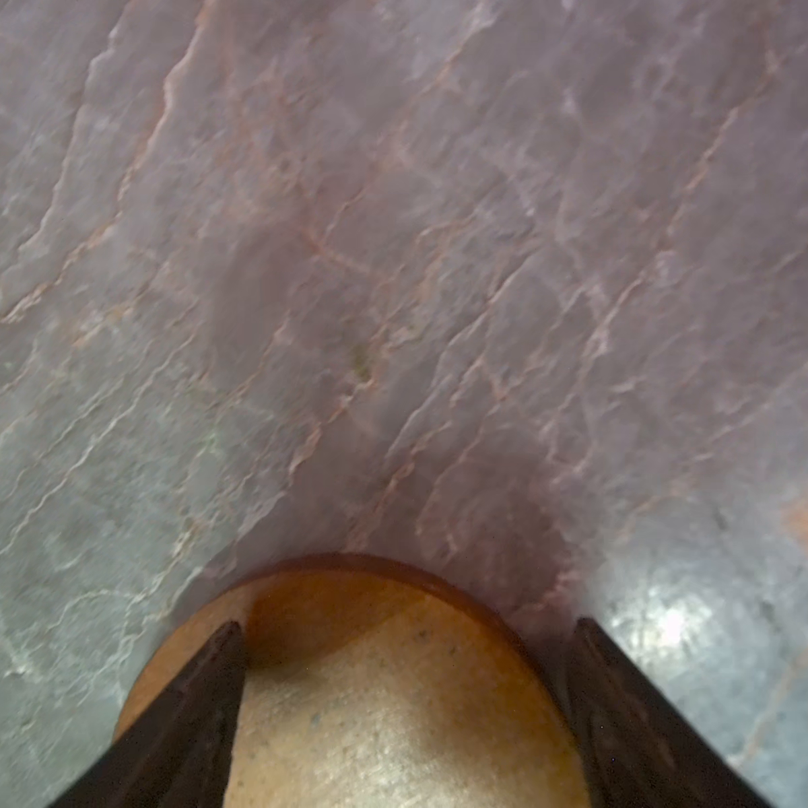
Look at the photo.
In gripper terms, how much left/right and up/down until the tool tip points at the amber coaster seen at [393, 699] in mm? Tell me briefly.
Roughly 1 millimeter left and 10 millimeters down.
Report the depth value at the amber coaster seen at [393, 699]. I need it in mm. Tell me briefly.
I'd estimate 96 millimeters.
